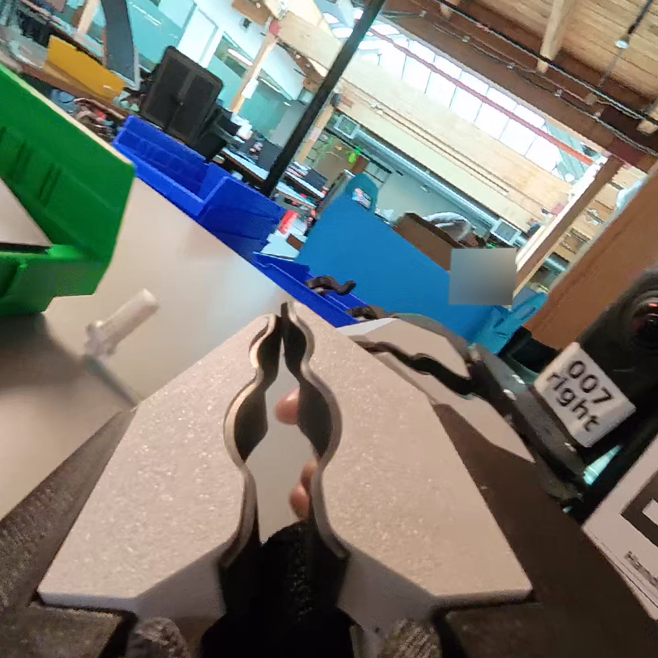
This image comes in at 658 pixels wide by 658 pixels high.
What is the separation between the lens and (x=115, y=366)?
0.288 meters

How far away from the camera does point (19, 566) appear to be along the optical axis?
6.2 cm

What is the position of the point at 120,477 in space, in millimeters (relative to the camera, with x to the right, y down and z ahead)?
(-34, 24, 77)

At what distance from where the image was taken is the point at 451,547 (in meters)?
0.069

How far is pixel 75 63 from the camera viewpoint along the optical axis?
2274mm

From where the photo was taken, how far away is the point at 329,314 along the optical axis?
0.722 meters

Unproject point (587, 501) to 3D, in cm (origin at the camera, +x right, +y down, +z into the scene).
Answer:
(32.2, 22.1, 65.2)

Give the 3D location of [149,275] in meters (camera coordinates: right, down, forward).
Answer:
(-0.163, -0.046, 0.445)

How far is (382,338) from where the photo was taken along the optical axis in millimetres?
169

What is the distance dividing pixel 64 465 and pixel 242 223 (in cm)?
88.1

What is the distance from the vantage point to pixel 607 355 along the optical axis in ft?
0.749

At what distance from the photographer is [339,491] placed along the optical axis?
0.252 ft

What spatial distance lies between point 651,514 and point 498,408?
1.657 feet

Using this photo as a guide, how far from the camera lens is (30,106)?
0.938ft

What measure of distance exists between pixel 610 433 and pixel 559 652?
0.195m
